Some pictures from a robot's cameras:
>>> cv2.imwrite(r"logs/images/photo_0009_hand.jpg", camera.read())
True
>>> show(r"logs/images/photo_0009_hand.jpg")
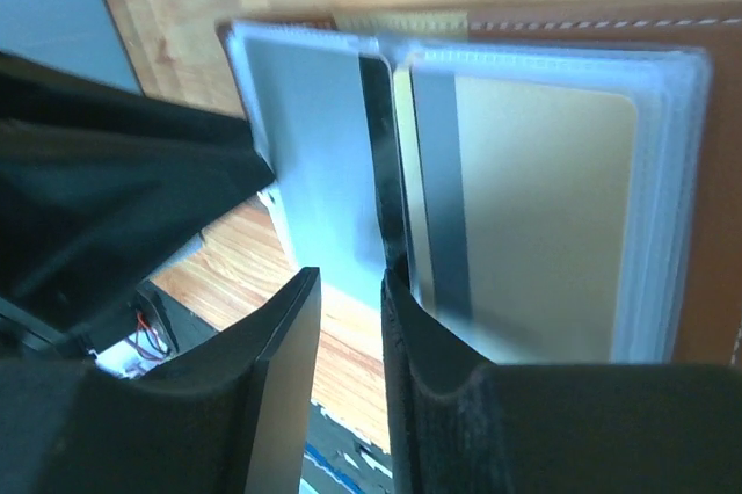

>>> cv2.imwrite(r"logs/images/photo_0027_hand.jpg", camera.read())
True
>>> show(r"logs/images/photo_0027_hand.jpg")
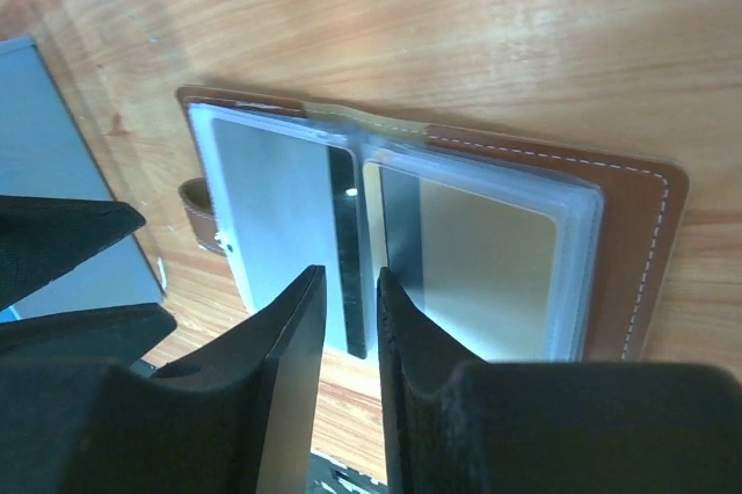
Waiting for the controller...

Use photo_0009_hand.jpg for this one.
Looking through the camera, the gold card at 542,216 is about 0.102 m away.
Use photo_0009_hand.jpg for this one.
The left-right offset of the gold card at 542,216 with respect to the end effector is 0.042 m to the right.
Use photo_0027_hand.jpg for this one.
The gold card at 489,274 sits 0.044 m from the gripper's fingertips.
